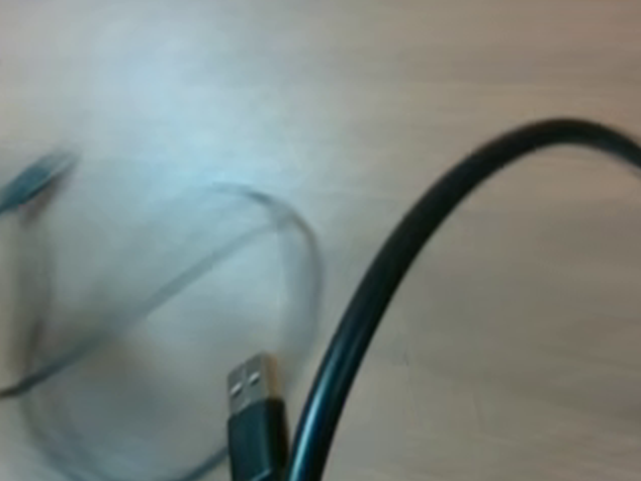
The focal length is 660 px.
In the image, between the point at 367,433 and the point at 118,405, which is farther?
the point at 118,405

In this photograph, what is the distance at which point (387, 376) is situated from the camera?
0.290 meters

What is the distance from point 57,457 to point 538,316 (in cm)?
27.0

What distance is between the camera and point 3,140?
15.54 inches

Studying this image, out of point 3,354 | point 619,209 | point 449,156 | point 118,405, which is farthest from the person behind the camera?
point 3,354

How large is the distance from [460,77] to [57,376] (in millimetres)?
267

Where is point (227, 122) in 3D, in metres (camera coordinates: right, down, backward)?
(-0.048, -0.059, -0.333)

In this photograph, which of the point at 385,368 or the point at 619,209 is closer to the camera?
the point at 619,209

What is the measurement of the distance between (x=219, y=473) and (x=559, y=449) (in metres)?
0.158

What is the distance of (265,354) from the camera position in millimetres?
313

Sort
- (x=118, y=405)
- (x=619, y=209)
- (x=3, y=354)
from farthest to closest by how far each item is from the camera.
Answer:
(x=3, y=354) > (x=118, y=405) > (x=619, y=209)

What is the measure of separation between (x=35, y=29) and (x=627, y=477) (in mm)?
388

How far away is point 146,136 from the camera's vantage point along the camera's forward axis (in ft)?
1.153

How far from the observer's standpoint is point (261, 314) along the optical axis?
316 mm

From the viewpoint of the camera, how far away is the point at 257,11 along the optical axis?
0.331 meters

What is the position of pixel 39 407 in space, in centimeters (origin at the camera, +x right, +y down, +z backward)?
(-16.5, 9.7, -36.6)

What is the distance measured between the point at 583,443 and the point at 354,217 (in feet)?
0.433

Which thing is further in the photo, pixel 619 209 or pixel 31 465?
pixel 31 465

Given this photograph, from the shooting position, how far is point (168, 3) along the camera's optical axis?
0.353m

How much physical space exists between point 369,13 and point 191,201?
12.5cm

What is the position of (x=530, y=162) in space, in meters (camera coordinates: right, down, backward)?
(0.085, -0.031, -0.275)

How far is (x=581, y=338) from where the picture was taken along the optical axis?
0.262 meters

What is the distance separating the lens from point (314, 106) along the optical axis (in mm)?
315
